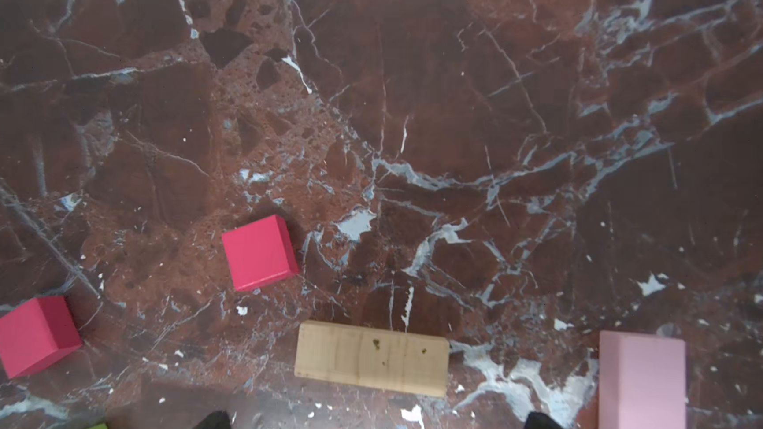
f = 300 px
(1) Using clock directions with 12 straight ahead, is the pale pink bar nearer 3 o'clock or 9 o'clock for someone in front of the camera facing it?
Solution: 9 o'clock
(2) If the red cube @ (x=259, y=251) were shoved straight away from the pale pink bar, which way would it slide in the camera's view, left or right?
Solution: left
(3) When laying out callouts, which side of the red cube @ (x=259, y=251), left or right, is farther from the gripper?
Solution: left
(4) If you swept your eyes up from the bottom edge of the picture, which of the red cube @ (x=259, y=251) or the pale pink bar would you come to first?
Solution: the pale pink bar
